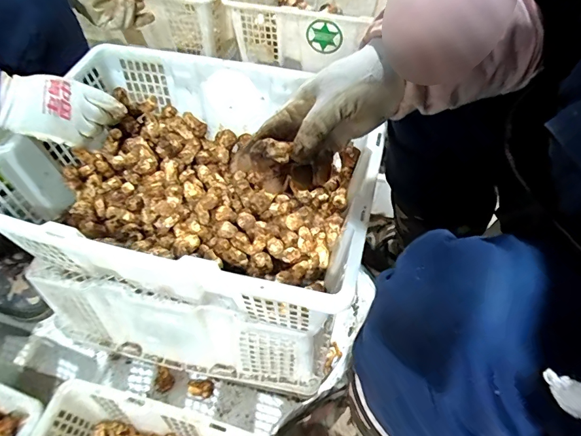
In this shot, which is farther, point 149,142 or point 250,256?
point 149,142

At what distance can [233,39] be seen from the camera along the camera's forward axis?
1083mm

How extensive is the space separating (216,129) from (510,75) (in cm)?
45.7

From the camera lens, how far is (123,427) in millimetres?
632

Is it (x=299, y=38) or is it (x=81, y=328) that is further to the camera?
(x=299, y=38)

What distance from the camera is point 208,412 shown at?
2.224 ft

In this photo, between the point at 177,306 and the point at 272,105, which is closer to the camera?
the point at 177,306

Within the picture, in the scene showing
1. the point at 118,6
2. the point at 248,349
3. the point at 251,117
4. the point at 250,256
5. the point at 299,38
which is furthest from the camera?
the point at 299,38

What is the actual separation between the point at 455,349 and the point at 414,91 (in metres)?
0.219

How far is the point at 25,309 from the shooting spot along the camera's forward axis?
0.752 m

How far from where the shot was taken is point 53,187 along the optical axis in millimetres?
577

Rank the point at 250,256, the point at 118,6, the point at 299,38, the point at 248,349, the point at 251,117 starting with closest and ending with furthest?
the point at 250,256 → the point at 248,349 → the point at 251,117 → the point at 118,6 → the point at 299,38

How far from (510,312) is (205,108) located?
0.562 meters

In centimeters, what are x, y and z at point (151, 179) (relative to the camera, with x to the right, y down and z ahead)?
(-22.7, -6.3, 64.5)

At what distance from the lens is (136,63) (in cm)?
64.1

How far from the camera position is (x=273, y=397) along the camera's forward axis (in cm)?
69.6

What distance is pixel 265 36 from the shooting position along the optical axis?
3.009ft

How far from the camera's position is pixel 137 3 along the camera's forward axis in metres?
0.744

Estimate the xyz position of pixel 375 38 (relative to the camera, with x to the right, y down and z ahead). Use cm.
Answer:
(7.2, -15.3, 34.7)

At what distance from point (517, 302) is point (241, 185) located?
417mm

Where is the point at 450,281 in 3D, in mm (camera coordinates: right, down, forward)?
(101, 40, 260)

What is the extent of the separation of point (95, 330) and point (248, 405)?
0.289m

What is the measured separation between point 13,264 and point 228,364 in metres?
0.474
